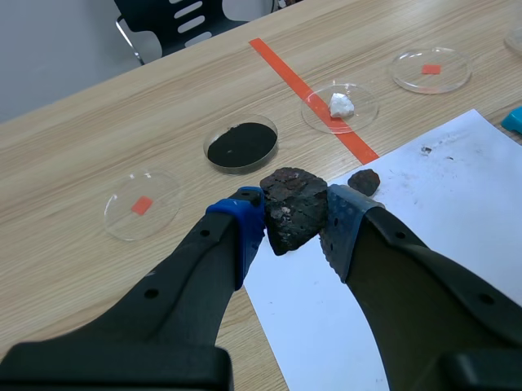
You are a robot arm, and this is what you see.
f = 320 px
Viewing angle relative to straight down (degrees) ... 39
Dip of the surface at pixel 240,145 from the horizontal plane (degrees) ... 2
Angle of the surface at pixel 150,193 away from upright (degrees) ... 89
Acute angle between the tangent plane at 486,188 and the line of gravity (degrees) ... 89
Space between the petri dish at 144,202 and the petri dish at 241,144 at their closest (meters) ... 0.044
